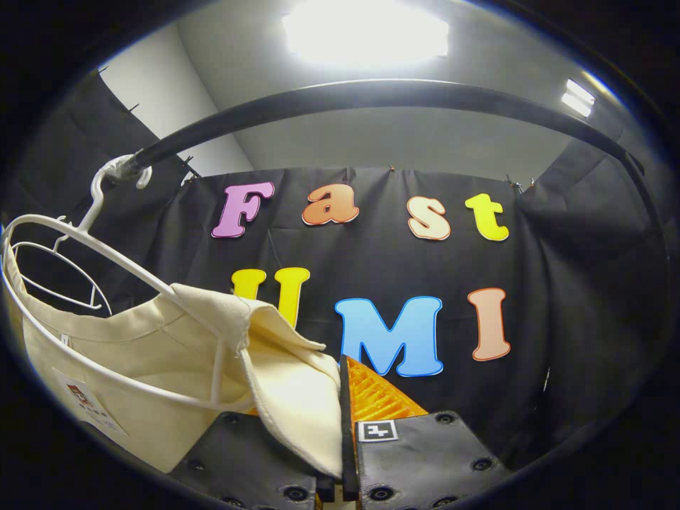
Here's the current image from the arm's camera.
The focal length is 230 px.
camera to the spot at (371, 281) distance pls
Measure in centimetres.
It's about 68.7cm away.
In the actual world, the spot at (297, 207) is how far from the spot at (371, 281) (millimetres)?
About 431mm, straight-line.
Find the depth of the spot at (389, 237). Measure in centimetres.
Depth: 76.6cm.
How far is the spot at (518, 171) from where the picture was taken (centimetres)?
Its depth is about 177.9cm.
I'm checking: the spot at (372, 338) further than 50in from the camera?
Nope
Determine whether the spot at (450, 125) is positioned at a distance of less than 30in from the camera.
Nope
